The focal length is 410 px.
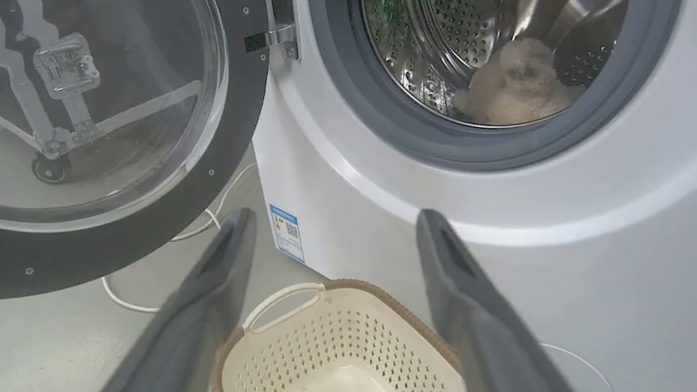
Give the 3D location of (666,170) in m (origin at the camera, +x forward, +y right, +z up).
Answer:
(0.325, 0.250, 0.020)

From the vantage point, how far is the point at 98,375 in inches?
24.11

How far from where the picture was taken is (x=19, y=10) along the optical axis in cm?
30.3

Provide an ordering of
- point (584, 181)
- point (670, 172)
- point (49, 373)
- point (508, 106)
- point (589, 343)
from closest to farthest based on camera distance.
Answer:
point (670, 172)
point (584, 181)
point (589, 343)
point (508, 106)
point (49, 373)

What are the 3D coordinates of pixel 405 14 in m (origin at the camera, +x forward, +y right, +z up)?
(0.749, 0.104, 0.334)

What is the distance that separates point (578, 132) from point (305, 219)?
42.0cm

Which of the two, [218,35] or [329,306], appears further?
[329,306]

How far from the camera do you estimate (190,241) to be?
87.3 centimetres

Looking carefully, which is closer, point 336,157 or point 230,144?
point 230,144

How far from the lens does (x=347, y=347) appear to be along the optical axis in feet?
1.944

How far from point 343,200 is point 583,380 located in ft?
1.182

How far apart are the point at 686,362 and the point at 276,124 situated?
53.5cm

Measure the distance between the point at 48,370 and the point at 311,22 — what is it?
0.689m

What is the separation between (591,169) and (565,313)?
0.163m

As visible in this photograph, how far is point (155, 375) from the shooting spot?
2.52 inches

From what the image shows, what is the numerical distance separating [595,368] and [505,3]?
571 mm

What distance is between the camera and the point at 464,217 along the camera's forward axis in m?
0.474

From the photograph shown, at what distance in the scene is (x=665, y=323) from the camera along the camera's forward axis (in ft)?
1.212

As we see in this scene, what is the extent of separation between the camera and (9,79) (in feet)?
1.044

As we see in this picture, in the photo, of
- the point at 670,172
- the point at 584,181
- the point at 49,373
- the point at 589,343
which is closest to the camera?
the point at 670,172

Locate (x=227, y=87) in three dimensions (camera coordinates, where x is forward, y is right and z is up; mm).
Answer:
(461, -141, 125)

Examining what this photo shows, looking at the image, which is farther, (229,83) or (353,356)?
(353,356)

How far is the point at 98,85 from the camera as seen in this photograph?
37.0cm
